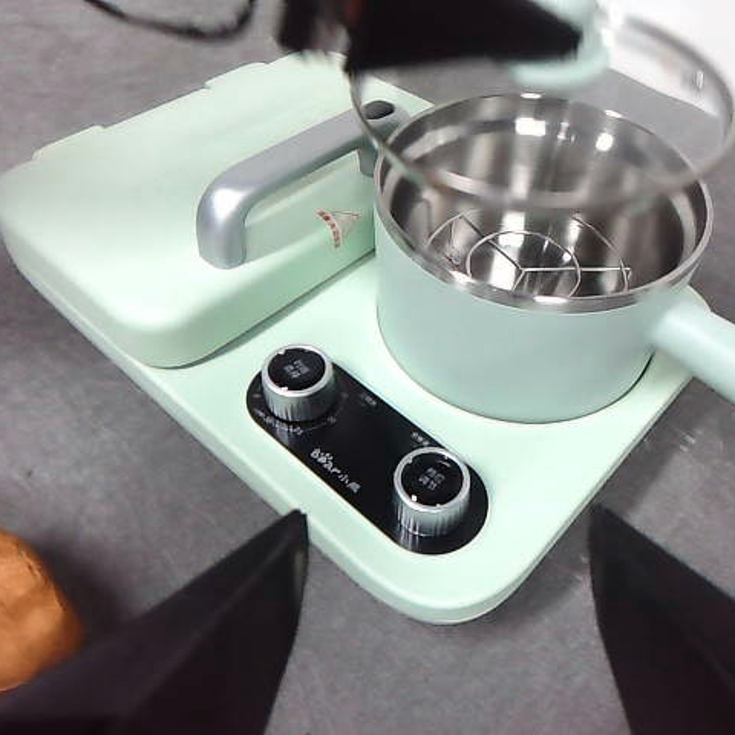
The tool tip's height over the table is 217 millimeters.
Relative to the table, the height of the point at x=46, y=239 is 85 millimeters.
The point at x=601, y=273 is 84 millimeters above the table.
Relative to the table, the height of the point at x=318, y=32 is 207 millimeters.
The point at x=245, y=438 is 55 millimeters above the table.
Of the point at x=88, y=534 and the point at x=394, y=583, the point at x=394, y=583 is higher.
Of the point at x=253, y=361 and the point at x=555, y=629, the point at x=555, y=629 is lower.
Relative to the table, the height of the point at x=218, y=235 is 106 millimeters.
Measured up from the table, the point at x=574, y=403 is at 69 millimeters.
